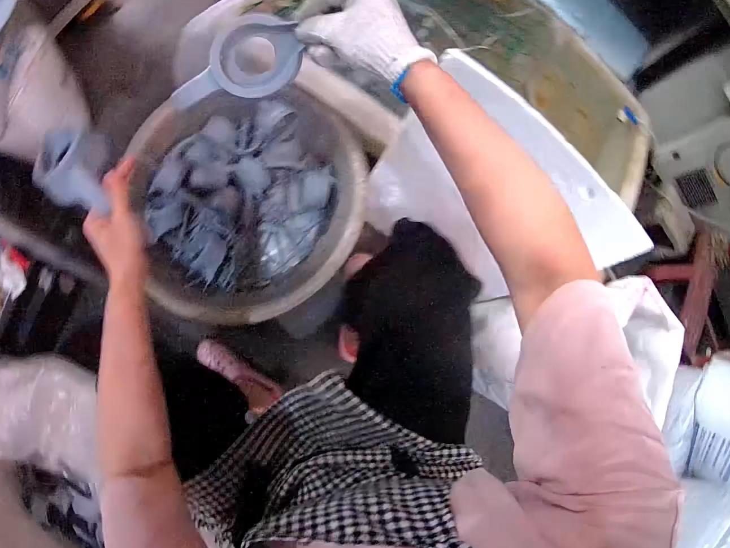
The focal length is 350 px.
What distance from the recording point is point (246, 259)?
761mm

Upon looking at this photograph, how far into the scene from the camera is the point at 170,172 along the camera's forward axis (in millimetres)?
686

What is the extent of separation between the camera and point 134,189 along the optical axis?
0.658m

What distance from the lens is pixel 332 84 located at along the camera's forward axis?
0.590m

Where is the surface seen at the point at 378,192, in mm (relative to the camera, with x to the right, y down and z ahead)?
(31, -177, 744)

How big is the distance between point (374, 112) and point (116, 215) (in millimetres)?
465

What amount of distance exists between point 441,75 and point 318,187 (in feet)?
1.934

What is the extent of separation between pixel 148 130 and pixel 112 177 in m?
0.533

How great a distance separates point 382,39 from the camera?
0.219 m

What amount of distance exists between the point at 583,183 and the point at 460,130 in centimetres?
27.8

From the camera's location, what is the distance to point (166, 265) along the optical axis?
0.680 m

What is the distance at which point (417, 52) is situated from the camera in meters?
0.224

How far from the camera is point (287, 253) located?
836 millimetres

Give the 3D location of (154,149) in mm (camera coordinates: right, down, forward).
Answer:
(-491, -293, 670)

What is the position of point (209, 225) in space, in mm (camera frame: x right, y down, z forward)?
(-352, -109, 727)

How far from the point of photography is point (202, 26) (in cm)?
54.9
